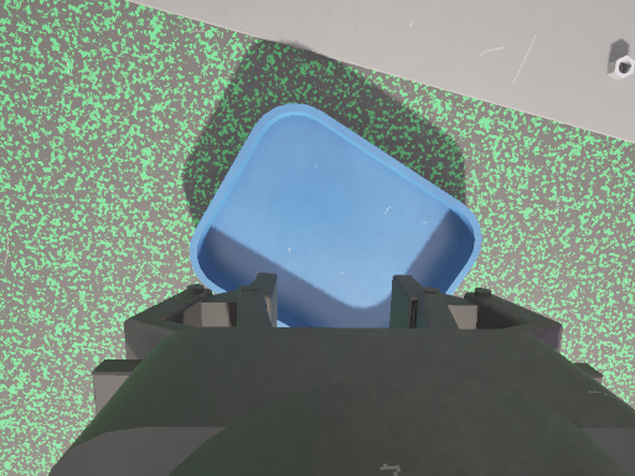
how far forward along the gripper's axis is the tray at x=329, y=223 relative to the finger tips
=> 85 mm.
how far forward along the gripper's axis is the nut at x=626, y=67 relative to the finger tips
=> 81 mm.
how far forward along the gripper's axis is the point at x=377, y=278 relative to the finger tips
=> 85 mm.
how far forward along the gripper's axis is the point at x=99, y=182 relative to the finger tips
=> 87 mm.
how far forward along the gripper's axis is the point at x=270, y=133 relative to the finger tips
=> 84 mm.
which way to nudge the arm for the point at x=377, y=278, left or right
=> Right.
